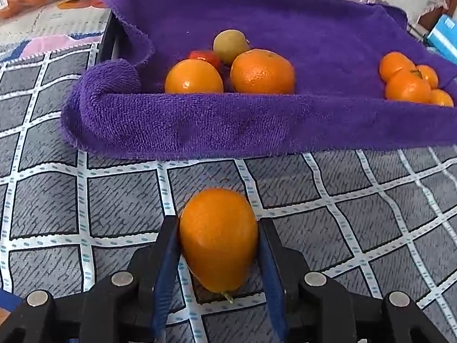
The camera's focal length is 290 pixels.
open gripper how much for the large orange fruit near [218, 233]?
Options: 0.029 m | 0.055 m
0.029 m
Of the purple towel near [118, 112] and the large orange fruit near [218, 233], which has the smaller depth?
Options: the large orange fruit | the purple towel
the large orange fruit
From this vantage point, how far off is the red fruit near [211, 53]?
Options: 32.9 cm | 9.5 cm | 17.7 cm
17.7 cm
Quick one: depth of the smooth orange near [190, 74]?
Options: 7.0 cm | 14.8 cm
14.8 cm
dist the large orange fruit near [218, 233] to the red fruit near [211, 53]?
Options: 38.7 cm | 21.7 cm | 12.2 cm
12.2 cm
